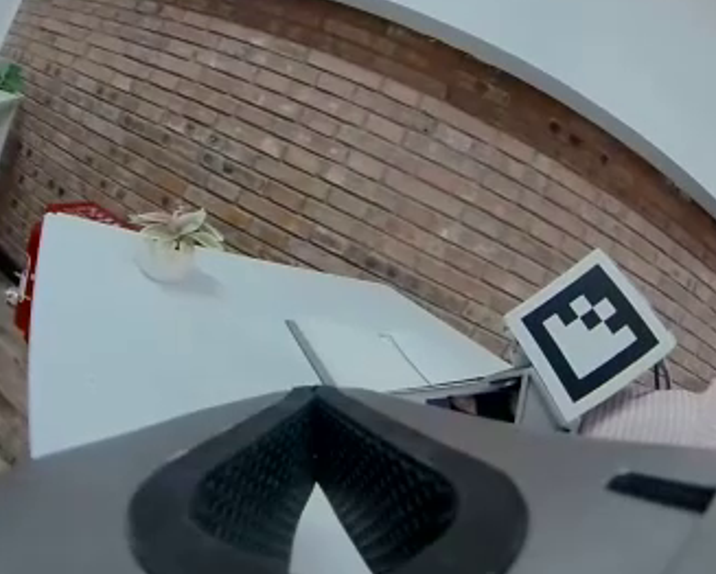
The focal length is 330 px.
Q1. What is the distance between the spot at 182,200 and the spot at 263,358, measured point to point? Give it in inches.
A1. ~31.4 inches.

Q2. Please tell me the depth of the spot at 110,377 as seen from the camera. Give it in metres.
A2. ~0.186 metres.

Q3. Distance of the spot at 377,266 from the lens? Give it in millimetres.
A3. ~923 millimetres.

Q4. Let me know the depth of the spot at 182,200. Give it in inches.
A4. ~35.1 inches.

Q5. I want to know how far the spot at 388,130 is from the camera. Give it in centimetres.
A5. ~83.9 centimetres.

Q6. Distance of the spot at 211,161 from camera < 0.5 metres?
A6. No.

